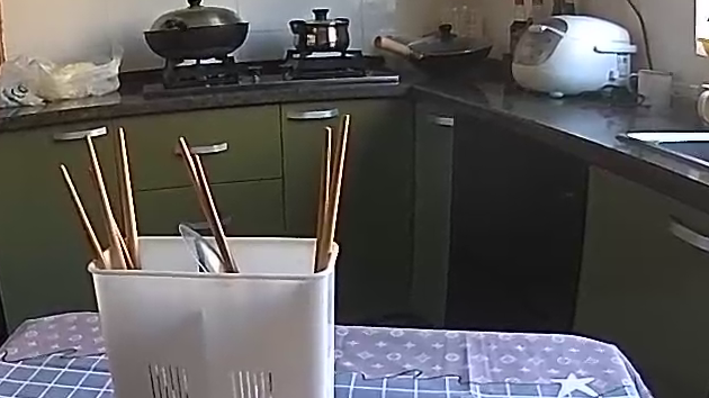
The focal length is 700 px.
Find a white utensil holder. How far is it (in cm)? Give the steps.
Location: (221, 364)
Opposite edges: (109, 362), (332, 367)
Size in the image = sqrt((332 - 109)^2 + (367 - 362)^2) = 223 px
Physical size: about 14.0 cm
Distance = focal length * physical size / size in the image = 700 * 14.0 / 223 = 43.9 cm
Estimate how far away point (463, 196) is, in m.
1.710
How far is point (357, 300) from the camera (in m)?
2.201
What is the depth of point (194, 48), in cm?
199.6
